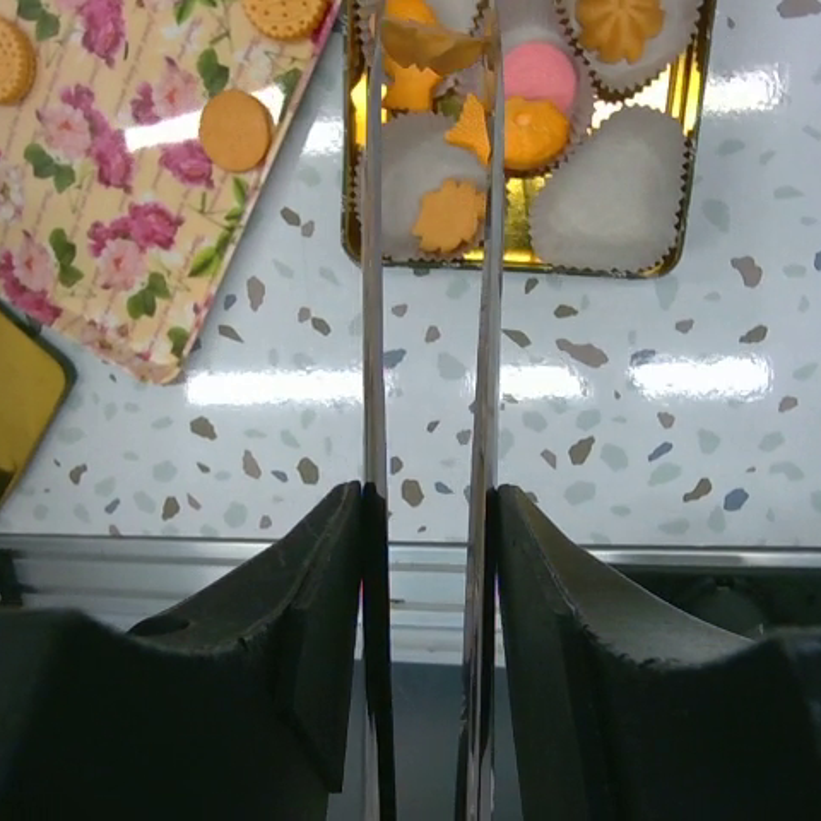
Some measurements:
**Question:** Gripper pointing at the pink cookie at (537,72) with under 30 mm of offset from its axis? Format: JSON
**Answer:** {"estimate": false}

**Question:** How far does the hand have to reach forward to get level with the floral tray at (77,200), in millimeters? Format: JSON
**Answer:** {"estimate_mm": 289}

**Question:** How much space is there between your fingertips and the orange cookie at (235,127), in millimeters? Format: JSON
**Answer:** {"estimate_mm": 316}

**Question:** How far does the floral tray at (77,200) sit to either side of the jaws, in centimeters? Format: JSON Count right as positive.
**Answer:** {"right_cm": -22.2}

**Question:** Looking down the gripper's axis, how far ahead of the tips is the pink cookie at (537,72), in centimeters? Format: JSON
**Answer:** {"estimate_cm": 27.1}

